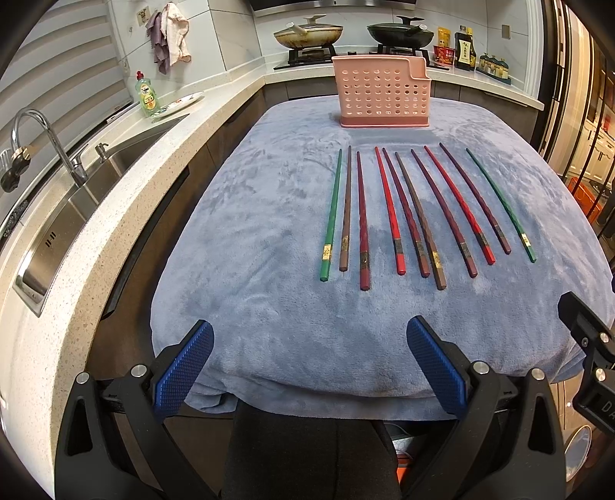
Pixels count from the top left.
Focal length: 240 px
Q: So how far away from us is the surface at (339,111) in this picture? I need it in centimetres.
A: Close to 48.5 centimetres.
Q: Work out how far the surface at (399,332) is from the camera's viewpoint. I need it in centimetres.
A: Estimated at 17.6 centimetres.
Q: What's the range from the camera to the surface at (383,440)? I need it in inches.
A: 7.7 inches.
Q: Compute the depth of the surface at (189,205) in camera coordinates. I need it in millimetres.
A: That's 405 millimetres.
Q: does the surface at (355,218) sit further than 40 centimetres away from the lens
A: No.
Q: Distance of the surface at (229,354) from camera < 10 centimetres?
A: No.
